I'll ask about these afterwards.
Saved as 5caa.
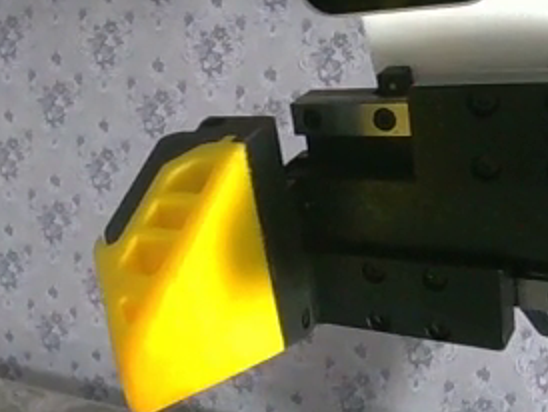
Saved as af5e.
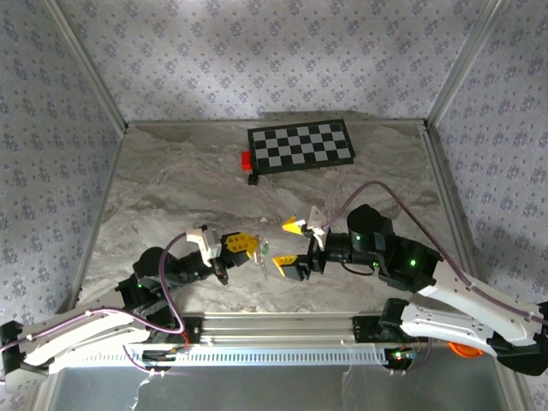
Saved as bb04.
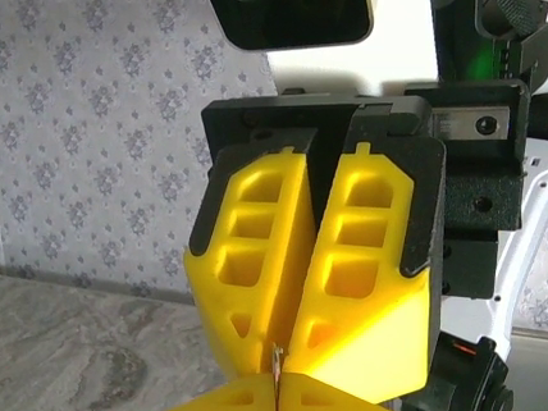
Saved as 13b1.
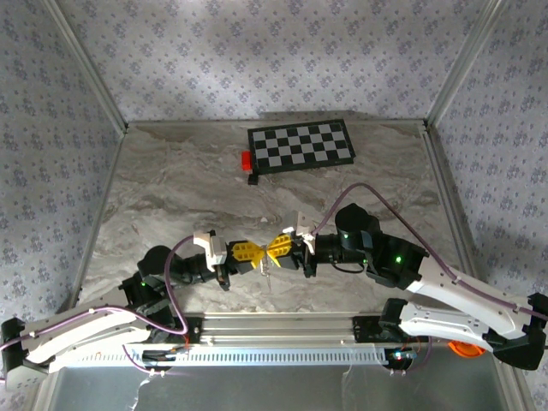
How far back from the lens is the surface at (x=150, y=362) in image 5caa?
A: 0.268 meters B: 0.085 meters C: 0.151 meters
C: 0.151 meters
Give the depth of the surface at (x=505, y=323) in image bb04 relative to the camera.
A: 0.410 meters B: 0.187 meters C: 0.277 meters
A: 0.410 meters
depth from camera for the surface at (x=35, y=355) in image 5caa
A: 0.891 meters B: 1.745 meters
A: 0.891 meters
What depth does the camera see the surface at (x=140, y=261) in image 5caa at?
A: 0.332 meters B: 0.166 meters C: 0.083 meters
B: 0.166 meters
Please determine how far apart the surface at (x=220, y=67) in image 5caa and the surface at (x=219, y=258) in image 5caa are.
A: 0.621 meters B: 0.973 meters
A: 0.621 meters
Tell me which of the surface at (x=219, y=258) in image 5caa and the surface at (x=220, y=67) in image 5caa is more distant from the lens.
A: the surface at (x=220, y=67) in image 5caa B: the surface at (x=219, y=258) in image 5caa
A: the surface at (x=220, y=67) in image 5caa
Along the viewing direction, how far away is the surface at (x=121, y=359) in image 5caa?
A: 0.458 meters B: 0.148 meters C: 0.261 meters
B: 0.148 meters
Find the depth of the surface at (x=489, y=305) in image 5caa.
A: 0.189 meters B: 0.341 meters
A: 0.189 meters
